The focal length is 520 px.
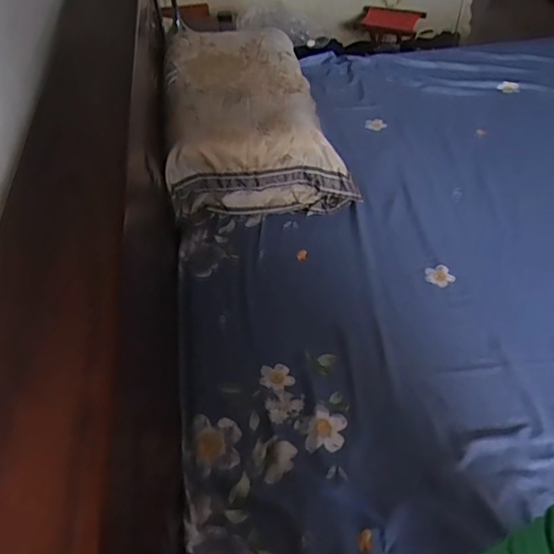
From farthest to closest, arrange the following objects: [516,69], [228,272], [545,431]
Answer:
1. [516,69]
2. [228,272]
3. [545,431]

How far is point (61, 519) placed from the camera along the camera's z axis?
351mm

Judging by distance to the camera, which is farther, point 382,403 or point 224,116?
point 224,116

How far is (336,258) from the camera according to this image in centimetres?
115.5

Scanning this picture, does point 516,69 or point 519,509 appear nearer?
point 519,509

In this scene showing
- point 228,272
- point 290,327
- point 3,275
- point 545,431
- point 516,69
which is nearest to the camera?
point 3,275

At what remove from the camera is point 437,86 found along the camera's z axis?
167.5 centimetres

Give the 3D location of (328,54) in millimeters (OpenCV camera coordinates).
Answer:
(175, -762, 1796)

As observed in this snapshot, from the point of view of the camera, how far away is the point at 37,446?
1.269ft

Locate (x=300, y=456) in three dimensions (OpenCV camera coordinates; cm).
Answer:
(3.7, 28.6, 83.7)

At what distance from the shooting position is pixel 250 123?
3.902 feet

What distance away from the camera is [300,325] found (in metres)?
1.008

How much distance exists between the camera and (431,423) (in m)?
0.883

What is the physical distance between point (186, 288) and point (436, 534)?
0.638m

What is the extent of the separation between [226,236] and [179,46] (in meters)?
0.588

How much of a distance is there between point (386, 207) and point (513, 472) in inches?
27.83

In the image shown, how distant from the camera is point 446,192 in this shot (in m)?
1.373

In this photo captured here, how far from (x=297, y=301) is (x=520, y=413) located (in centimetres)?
44.2

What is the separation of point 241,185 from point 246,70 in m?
0.354

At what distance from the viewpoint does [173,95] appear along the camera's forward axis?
126.8 centimetres

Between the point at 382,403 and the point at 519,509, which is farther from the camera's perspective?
the point at 382,403

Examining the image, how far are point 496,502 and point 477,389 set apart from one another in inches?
7.57

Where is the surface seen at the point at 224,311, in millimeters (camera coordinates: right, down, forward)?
(-105, 68, 1044)
